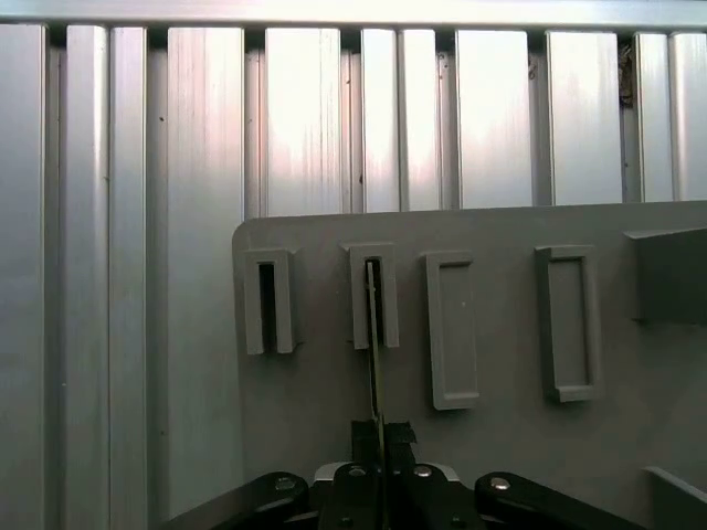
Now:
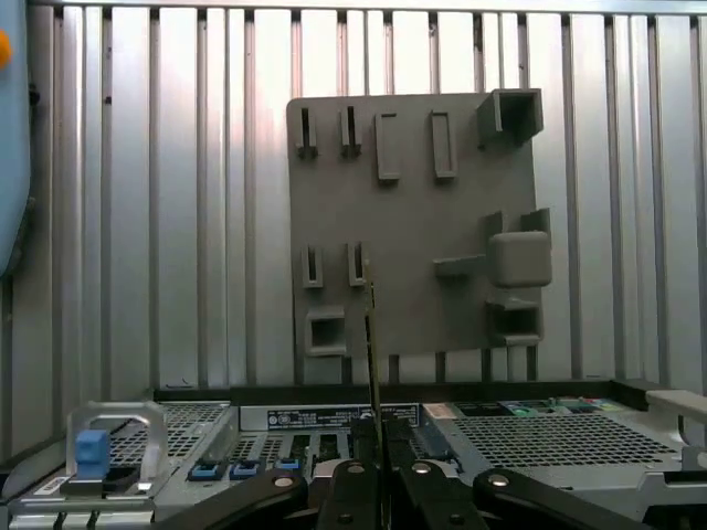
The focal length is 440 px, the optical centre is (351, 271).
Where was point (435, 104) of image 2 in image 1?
[549, 228]
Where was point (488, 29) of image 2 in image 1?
[646, 66]
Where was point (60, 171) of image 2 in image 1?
out of view
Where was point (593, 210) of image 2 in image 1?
out of view
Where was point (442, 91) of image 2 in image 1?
[558, 195]
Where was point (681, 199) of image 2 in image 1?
out of view
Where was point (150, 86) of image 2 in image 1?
out of view
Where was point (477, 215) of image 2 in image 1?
[635, 463]
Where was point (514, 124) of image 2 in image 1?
out of view
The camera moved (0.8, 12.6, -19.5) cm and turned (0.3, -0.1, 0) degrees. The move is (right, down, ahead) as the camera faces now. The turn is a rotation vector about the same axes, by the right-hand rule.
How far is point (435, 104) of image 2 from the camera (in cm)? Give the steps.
In image 1: (549, 228)
Lens distortion: small
Corrected for the turn = (549, 228) rotated by (-0.3, 0.1, 0) degrees = (550, 230)
Parallax in y = 230 - 104 = 126 px
Pixels from centre = 230 - 271 = -41 px
Depth = (focal length * move down - pixels from centre * move ahead) / parallax = (440 * 12.6 - (-41) * (-19.5)) / 126 = (5544 - 799.5) / 126 = 4744.5 / 126 = 37.7 cm
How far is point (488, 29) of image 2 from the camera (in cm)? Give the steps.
In image 1: (646, 66)
Lens distortion: small
Corrected for the turn = (646, 66) rotated by (-0.3, 0.1, 0) degrees = (646, 69)
Parallax in x = 646 - 488 = 158 px
Pixels from centre = 646 - 351 = 295 px
Depth = (focal length * move right - pixels from centre * move ahead) / parallax = (440 * 0.8 - 295 * (-19.5)) / 158 = (352 - (-5752.5)) / 158 = 6104.5 / 158 = 38.6 cm
